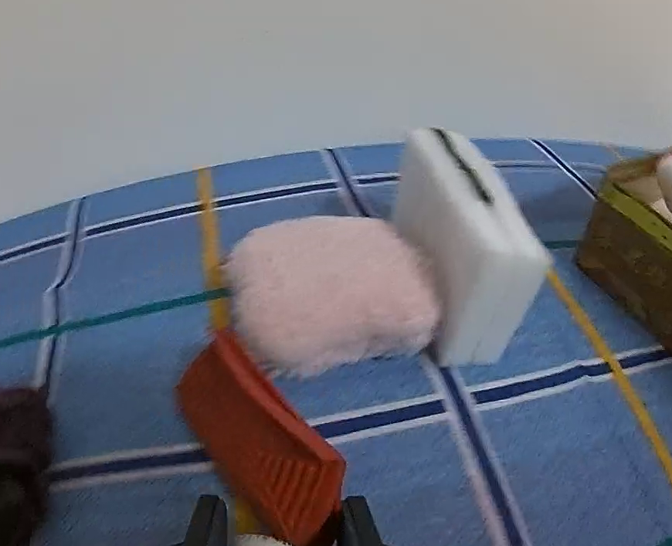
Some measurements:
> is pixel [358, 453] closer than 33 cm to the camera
Yes.
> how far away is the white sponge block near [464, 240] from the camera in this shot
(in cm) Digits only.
15.0
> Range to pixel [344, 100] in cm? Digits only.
29.6
